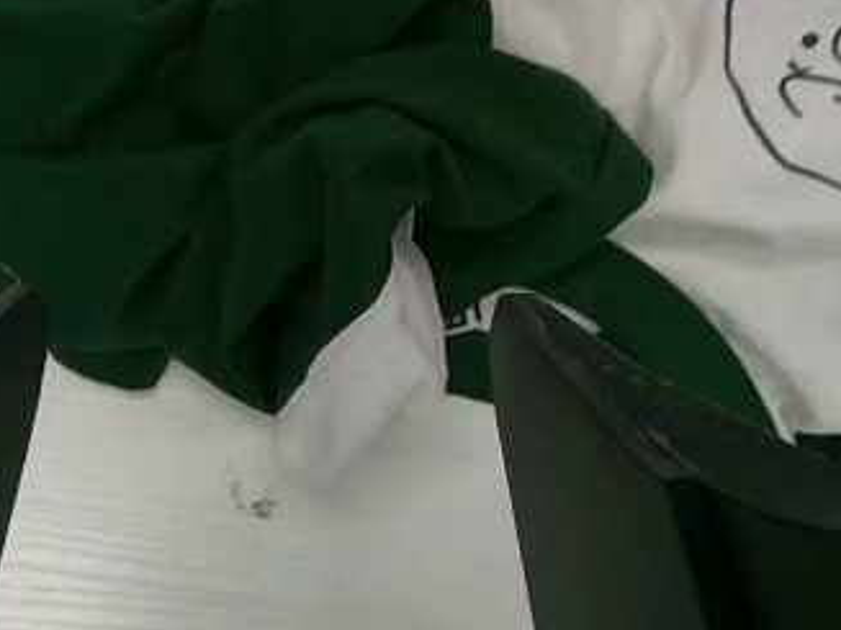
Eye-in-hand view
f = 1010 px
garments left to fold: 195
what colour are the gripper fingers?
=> The gripper fingers are black.
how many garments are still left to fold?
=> 195 garments
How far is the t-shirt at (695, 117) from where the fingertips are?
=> 0.191 metres
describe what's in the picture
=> A wrist camera view of crumpled dark green fabric and white fabric with black line markings on a white surface, with dark gripper fingers at the sides.
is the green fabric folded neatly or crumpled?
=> crumpled, not neatly folded
